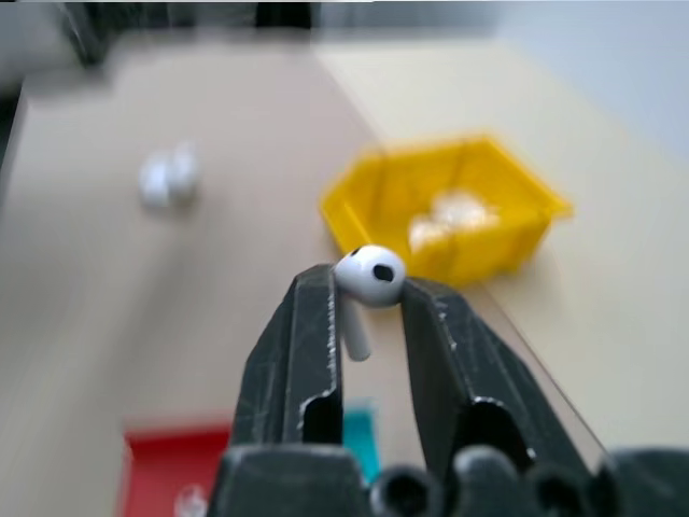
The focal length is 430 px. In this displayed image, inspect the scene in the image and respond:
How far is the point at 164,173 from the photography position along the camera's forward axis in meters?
0.373

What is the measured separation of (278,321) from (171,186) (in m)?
0.341

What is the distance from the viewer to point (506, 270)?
0.359 metres

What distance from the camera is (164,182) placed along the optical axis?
0.374 m

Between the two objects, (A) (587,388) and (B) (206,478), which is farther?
(A) (587,388)

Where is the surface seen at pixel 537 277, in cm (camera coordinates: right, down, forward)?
(16.9, 1.6, 35.9)

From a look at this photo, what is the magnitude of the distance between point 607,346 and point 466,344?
1.052ft

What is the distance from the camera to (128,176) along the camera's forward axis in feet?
1.274

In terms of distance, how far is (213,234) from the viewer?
1.160 ft

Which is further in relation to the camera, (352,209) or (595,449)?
(352,209)

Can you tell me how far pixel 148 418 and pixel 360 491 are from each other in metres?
0.240

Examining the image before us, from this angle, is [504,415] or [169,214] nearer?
[504,415]

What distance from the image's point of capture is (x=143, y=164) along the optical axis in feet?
1.312

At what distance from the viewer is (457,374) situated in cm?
6.3

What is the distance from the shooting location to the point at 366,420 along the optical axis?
25.2cm

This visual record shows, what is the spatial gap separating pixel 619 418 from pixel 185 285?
0.318 metres

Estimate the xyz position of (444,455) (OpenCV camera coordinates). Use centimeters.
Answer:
(1.6, 3.0, 6.5)

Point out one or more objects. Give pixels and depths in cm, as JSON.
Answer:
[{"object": "earbud", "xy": [368, 274], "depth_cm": 9.6}]
